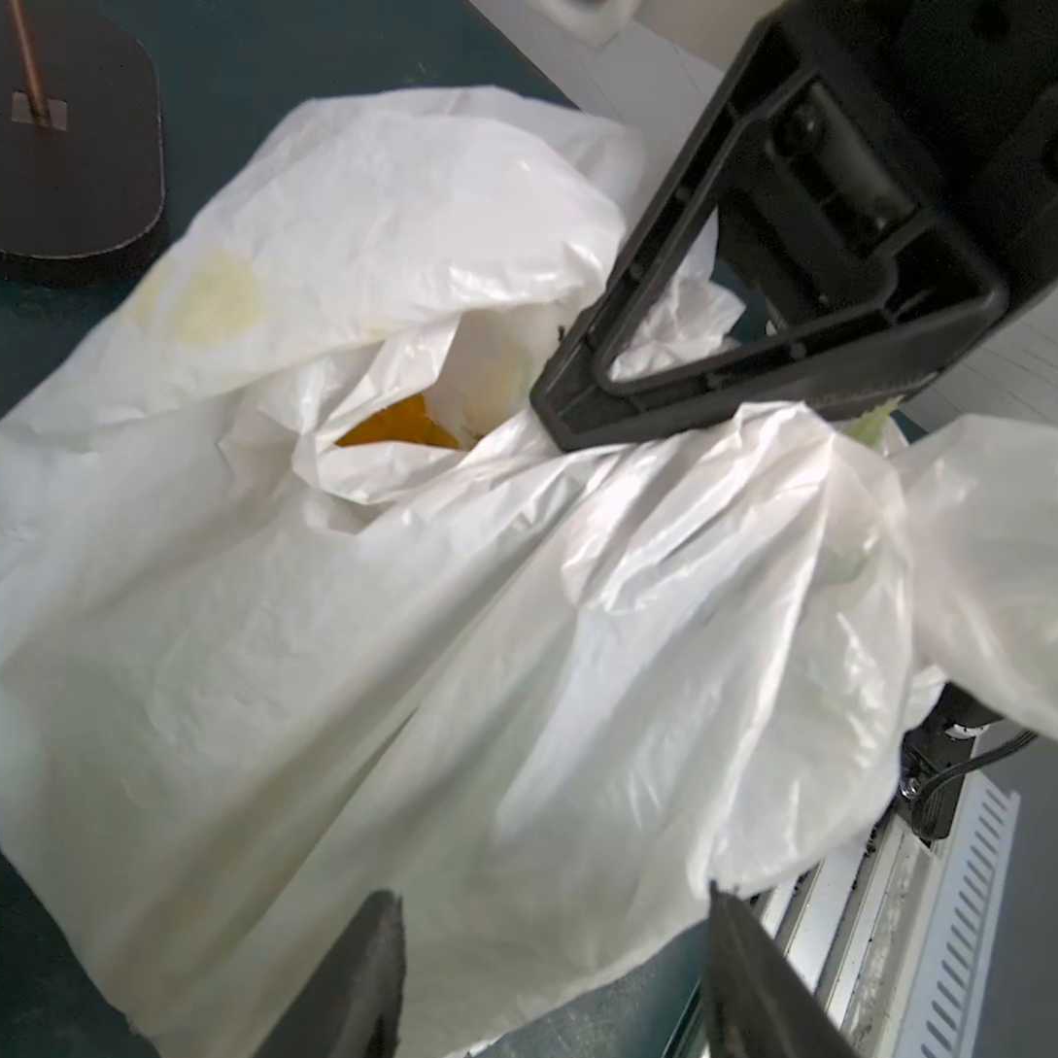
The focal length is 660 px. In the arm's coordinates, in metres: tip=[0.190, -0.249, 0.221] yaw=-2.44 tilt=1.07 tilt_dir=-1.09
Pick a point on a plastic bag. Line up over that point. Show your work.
Plastic bag: pixel (521, 682)
Spot straight below the gripper: (360, 974)
Error right in the picture: about -0.008 m (as if seen from straight overhead; perspective puts the point's pixel right of the landing spot)
Error up in the picture: about 0.033 m
Picture right, in the arm's axes = (cos(yaw), sin(yaw)) = (cos(-2.44), sin(-2.44)) = (-0.764, -0.645)
Picture up, in the arm's axes = (-sin(yaw), cos(yaw)) = (0.645, -0.764)
Move = error right * picture right + error up * picture up = -0.008 * (-0.764, -0.645) + 0.033 * (0.645, -0.764) = (0.027, -0.020) m
New position = tip + move = (0.190, -0.249) + (0.027, -0.020) = (0.217, -0.269) m
Distance to move = sqrt(0.027^2 + (-0.020)^2) = 0.034 m
Lined up to begin with (within 0.02 m)? 0.034 >= 0.02, so no
